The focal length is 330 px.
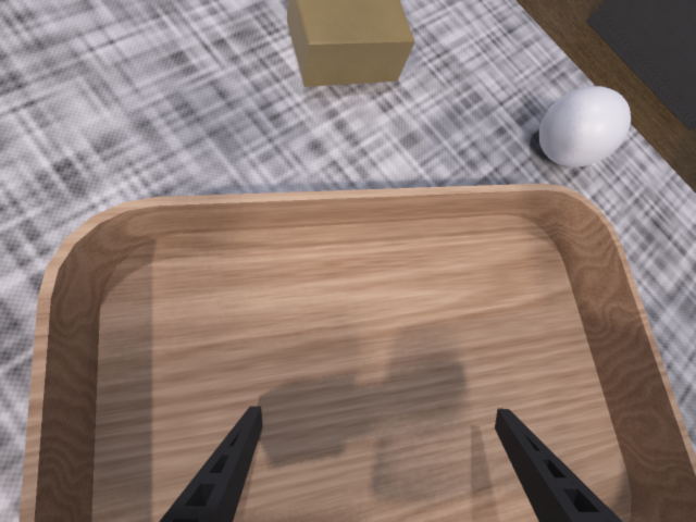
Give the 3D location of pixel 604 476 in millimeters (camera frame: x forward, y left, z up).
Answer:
(158, -123, -103)

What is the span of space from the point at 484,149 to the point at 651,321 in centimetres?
13.9

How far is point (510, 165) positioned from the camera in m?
0.20

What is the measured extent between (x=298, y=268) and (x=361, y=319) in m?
0.04

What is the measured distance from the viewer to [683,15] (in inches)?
57.89

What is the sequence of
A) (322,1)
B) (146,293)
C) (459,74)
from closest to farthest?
(146,293), (322,1), (459,74)

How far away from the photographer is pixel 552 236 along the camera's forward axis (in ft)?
0.61

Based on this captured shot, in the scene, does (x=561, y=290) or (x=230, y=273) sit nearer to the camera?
(x=230, y=273)

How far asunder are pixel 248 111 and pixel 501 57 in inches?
6.87

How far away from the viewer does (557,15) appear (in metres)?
1.71

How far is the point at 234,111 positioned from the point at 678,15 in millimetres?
2269

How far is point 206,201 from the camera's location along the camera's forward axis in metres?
0.12

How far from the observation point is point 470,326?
16.4cm

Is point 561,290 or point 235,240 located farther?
point 561,290

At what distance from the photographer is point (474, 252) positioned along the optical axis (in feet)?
0.58

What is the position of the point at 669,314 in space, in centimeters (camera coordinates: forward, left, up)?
(19.5, -19.0, -3.2)

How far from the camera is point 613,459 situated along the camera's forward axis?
161 mm
